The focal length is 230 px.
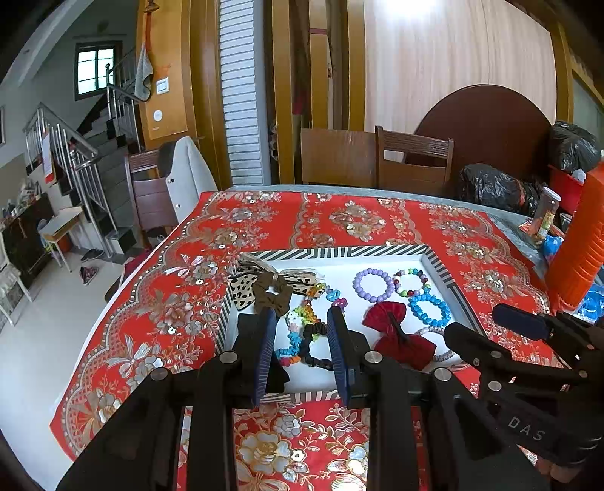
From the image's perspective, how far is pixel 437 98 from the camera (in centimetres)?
84.9

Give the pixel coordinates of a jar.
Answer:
(547, 212)

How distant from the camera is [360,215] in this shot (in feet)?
1.77

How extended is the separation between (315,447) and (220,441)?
19.4 cm

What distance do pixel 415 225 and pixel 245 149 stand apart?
0.95 meters

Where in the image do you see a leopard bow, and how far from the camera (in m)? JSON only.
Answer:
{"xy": [242, 287], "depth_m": 0.320}

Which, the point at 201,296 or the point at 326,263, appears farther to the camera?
the point at 326,263

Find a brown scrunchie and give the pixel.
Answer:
(272, 291)

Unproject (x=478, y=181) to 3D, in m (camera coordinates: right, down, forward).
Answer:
(0.702, -0.287, 0.696)

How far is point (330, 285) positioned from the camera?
350 millimetres

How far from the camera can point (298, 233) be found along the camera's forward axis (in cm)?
47.6

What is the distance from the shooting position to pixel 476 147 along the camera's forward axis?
876 mm

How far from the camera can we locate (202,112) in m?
0.95

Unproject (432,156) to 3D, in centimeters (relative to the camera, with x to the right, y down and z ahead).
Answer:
(63.8, -47.7, 94.5)

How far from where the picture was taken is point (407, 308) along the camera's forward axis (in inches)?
12.12

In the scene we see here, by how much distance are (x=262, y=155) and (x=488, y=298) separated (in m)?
1.16

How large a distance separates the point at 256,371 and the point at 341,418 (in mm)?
185

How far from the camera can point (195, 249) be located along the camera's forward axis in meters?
0.44

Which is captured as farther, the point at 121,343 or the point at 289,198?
the point at 289,198

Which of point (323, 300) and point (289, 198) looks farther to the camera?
point (289, 198)
